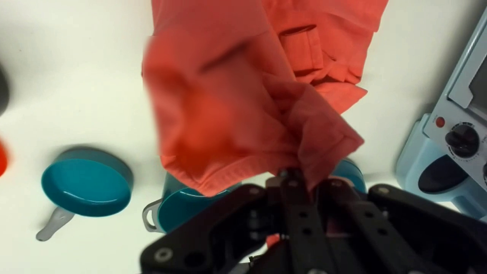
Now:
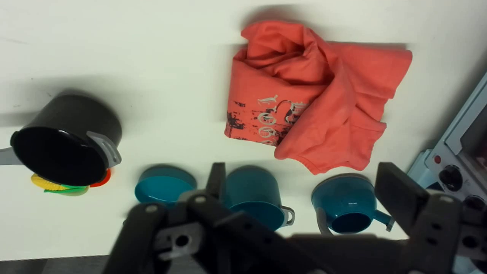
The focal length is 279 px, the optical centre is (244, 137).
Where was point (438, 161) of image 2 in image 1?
[441, 124]
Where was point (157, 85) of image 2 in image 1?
[51, 14]
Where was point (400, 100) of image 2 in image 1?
[387, 42]
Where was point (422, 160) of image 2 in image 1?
[420, 129]
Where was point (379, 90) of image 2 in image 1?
[359, 17]
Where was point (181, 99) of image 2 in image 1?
[91, 38]
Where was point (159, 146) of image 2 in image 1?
[71, 116]
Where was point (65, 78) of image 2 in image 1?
out of view
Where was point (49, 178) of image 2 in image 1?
out of view
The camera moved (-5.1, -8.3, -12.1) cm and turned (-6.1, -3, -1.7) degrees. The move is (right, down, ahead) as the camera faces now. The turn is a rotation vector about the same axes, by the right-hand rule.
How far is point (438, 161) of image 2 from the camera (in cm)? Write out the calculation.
Match in image 1: (441, 124)
Lens distortion: small
Without the rotation = (441, 124) rotated by (6.1, 3, 1.7) degrees = (467, 99)
Shift in y = 99 - 161 = -62 px
Pixels from centre = 99 - 137 = -38 px
Depth = (focal length × move down - pixels from centre × move ahead) / shift = (279 × (-8.3) - (-38) × (-12.1)) / (-62) = (-2315.7 - 459.8) / (-62) = -2775.5 / (-62) = 44.8 cm
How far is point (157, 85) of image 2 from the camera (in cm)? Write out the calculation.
Match in image 1: (51, 14)
Lens distortion: small
Without the rotation = (51, 14) rotated by (6.1, 3, 1.7) degrees = (66, -24)
Shift in y = -24 - 85 = -109 px
Pixels from centre = -24 - 137 = -161 px
Depth = (focal length × move down - pixels from centre × move ahead) / shift = (279 × (-8.3) - (-161) × (-12.1)) / (-109) = (-2315.7 - 1948.1) / (-109) = -4263.8 / (-109) = 39.1 cm
